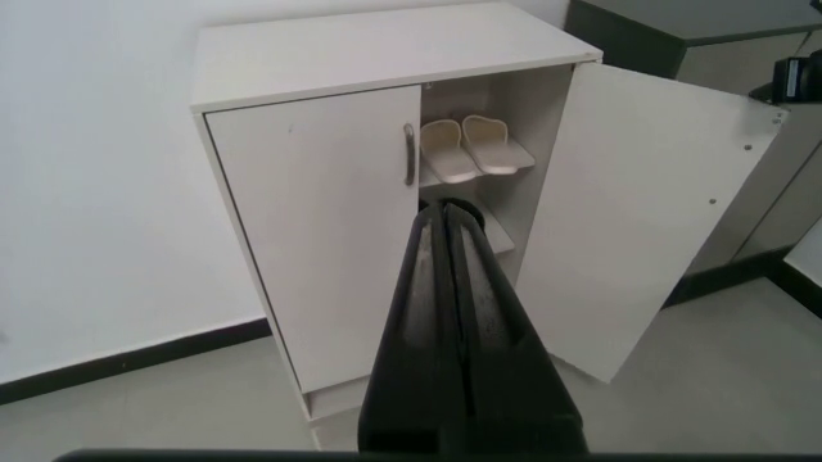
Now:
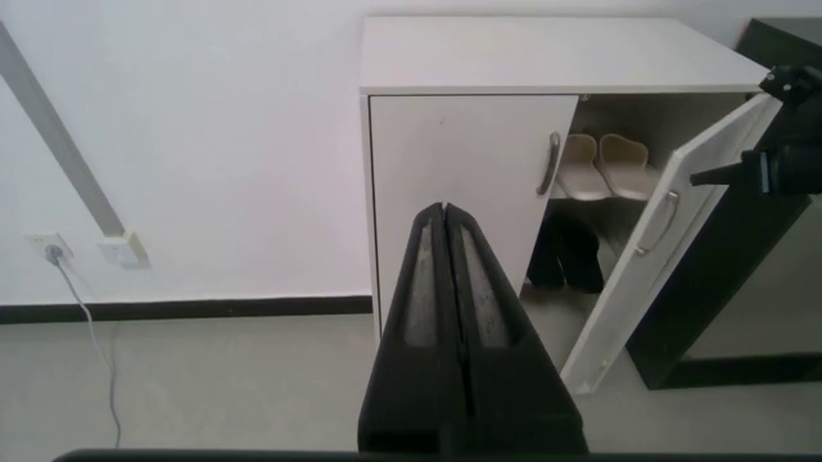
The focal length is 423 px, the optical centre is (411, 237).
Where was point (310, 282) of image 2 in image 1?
[209, 315]
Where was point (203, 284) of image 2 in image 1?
[83, 343]
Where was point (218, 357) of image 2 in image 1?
[119, 419]
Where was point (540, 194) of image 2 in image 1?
[408, 185]
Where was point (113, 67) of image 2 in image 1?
out of view
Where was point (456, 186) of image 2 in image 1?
[323, 192]
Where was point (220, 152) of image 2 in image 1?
[66, 195]
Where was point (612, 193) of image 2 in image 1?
[480, 171]
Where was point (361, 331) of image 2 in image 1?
[276, 353]
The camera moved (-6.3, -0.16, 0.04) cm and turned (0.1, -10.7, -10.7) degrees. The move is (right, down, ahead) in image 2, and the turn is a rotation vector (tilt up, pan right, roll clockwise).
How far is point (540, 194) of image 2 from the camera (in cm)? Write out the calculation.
Match in image 1: (408, 185)
Lens distortion: small
Corrected for the turn = (408, 185) rotated by (-0.1, 10.7, 10.7) degrees = (497, 193)
Shift in x = 497 - 540 = -43 px
Pixels from centre = 497 - 411 = 86 px
Depth = (focal length × move right - pixels from centre × move ahead) / shift = (423 × (-6.3) - 86 × 0.04) / (-43) = (-2664.9 - 3.44) / (-43) = -2668.34 / (-43) = 62.1 cm
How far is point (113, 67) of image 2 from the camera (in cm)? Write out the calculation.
Match in image 1: out of view, so can't triangulate
Depth by eye ≈ 76.1 cm
